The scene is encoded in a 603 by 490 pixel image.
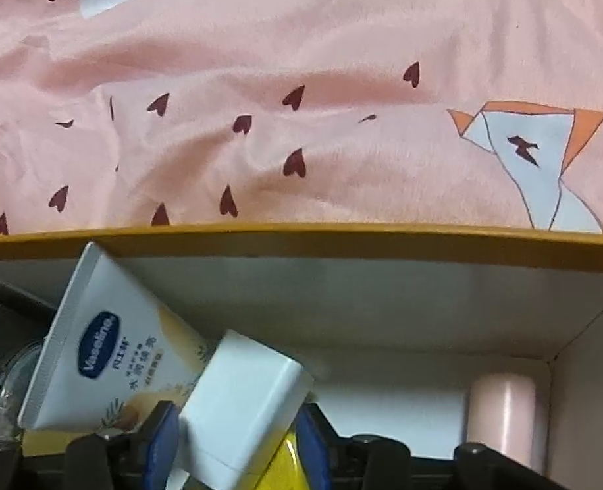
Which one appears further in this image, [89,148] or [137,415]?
[89,148]

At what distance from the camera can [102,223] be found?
0.764ft

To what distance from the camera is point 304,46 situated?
0.938 feet

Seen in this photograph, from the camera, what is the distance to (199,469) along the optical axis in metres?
0.16

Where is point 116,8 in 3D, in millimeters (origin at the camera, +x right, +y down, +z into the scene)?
(-137, -188, 332)

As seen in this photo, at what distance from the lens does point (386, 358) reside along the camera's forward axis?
20.4 cm

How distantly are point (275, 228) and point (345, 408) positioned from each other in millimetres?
113

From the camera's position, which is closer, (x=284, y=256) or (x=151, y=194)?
(x=284, y=256)

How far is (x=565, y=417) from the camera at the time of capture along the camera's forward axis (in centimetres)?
16.5

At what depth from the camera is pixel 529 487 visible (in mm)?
69

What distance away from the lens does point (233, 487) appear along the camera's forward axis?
0.15 m

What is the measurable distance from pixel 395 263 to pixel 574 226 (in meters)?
0.12

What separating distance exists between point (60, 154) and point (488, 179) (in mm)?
224

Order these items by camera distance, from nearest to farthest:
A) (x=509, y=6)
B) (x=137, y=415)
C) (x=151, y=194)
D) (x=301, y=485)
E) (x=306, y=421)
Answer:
(x=306, y=421)
(x=137, y=415)
(x=301, y=485)
(x=151, y=194)
(x=509, y=6)

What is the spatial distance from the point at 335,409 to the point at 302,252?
0.10 metres

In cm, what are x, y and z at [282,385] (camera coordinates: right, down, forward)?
(-0.6, 4.9, 16.7)

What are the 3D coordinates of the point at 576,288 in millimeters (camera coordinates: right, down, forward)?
(77, 10, 121)

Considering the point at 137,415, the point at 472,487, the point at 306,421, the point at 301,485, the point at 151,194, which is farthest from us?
the point at 151,194

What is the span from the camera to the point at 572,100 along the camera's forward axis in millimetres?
262

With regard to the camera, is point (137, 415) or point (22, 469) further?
point (137, 415)

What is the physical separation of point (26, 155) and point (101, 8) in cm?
18.9

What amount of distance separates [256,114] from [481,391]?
0.535ft

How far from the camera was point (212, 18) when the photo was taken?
30.0 cm
